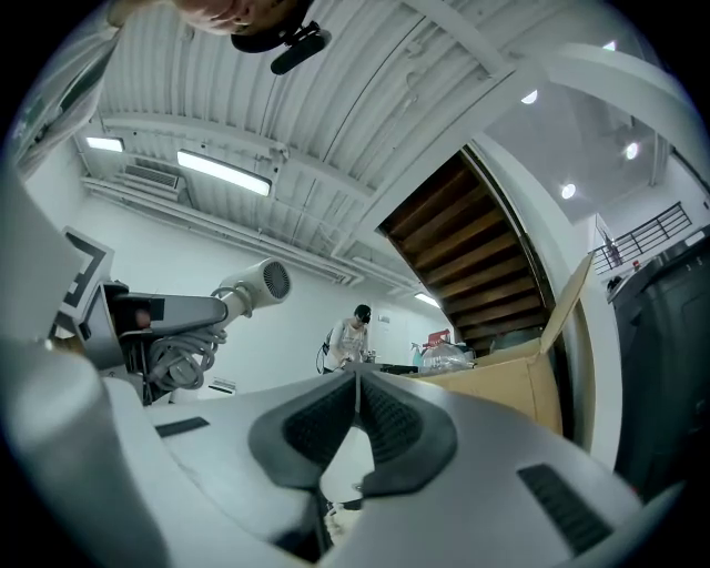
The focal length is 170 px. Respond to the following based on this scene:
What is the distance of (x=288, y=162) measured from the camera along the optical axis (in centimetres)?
135.9

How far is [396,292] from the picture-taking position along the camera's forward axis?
11.491 ft

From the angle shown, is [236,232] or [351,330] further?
[236,232]

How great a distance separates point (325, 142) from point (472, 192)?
152.9cm

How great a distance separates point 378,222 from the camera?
1904 mm

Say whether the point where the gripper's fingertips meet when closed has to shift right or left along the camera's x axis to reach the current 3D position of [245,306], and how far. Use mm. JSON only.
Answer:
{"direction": "left", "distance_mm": 146}

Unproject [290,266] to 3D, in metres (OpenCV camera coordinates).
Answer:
(-1.156, -0.359, 2.727)

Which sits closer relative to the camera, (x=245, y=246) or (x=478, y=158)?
(x=478, y=158)

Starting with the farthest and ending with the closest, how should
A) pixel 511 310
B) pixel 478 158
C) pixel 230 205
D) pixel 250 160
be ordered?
pixel 230 205, pixel 511 310, pixel 250 160, pixel 478 158

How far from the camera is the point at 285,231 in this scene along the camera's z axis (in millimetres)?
2523

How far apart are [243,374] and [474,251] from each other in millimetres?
3261

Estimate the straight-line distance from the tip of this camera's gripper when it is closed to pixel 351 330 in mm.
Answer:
1815

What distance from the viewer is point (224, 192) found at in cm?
181.2

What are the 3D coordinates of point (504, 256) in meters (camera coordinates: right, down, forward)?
(1.622, -0.345, 1.495)

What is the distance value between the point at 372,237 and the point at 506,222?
5.088ft

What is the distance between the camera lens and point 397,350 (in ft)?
11.020

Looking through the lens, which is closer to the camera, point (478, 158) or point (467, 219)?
point (478, 158)

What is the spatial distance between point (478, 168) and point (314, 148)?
5.317ft

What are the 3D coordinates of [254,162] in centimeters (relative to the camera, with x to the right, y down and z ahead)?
(-117.8, -143.2, 146.6)

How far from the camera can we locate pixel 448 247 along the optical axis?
5.795 feet

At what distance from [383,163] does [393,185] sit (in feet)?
1.014

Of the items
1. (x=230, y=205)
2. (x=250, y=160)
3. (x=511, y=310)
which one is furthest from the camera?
(x=230, y=205)

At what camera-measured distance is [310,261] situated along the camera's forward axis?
2600 millimetres

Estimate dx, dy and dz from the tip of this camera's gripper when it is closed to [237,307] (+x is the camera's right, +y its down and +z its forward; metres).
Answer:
(-0.149, -0.027, 0.083)

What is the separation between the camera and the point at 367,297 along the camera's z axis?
339.1cm

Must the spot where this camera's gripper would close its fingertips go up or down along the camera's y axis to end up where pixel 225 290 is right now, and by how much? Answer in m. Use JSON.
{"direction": "up", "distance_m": 0.050}

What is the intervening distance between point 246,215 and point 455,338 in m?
3.848
